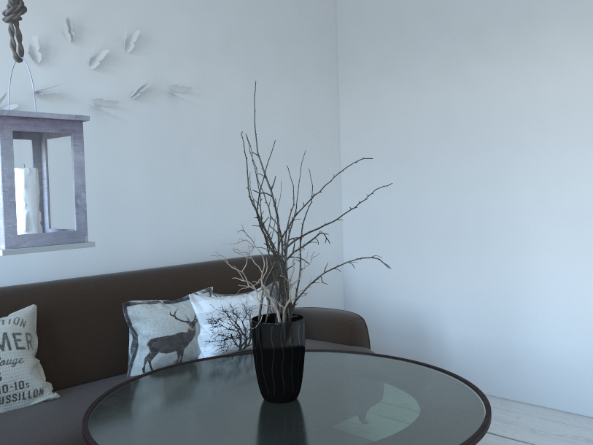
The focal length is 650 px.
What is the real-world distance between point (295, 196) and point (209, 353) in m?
1.45

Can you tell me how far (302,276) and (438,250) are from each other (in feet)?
2.80

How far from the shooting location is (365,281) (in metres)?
4.25

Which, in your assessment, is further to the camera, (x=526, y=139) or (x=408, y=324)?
(x=408, y=324)

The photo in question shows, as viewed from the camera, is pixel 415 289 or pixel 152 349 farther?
pixel 415 289

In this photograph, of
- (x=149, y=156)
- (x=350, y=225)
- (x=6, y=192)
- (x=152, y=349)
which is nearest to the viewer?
(x=6, y=192)

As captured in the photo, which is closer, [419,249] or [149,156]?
[149,156]

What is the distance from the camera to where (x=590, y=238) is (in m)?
3.25

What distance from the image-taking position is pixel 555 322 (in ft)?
11.1

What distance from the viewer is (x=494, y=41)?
3.53 meters

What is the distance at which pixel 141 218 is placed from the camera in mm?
3242

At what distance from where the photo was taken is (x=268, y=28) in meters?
3.85

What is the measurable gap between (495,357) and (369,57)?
1.98 meters

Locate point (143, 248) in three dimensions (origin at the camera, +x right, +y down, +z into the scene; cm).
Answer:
(-77, 13, 325)

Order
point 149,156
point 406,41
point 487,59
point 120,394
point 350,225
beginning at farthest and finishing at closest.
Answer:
point 350,225 > point 406,41 > point 487,59 > point 149,156 > point 120,394

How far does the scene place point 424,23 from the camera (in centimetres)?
383

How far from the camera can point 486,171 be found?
3.61m

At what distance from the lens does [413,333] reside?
4.02 m

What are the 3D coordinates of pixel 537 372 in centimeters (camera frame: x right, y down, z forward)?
(128, 80, 348)

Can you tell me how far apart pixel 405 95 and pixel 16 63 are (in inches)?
87.4

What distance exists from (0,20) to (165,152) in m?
0.98

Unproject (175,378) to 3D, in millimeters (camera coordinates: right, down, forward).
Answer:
(-453, 585, 2420)

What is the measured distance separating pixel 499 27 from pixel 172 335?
237 cm
